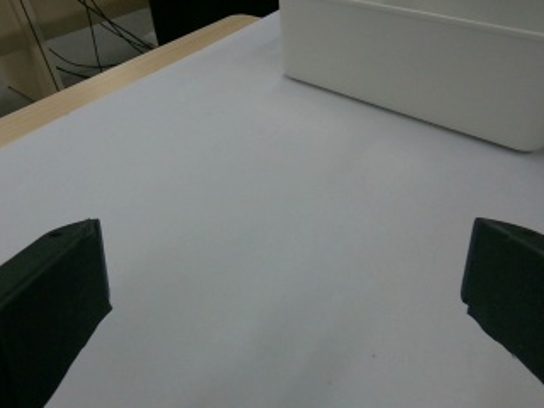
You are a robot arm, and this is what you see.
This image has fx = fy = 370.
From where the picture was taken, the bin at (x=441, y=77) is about 319 mm away.
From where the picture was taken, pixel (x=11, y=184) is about 290 mm away.
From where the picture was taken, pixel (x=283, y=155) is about 325 mm away.
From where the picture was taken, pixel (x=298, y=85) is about 420 mm away.
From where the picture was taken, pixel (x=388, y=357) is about 197 mm away.
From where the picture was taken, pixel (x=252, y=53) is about 486 mm away.
